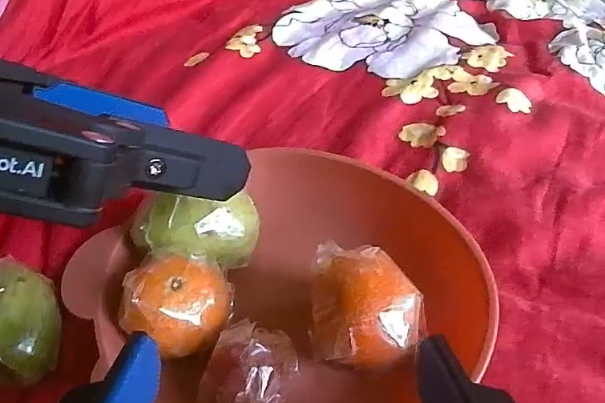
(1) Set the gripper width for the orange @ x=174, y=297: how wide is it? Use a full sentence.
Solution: The orange @ x=174, y=297 is roughly 3.8 centimetres across.
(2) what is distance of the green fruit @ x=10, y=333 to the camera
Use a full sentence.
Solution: The camera is separated from the green fruit @ x=10, y=333 by 16.5 centimetres.
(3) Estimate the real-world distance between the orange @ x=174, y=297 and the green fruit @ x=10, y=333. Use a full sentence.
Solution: The green fruit @ x=10, y=333 lies at a distance from the orange @ x=174, y=297 of about 7.0 centimetres.
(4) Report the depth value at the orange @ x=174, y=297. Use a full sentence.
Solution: The depth of the orange @ x=174, y=297 is 16.4 centimetres.
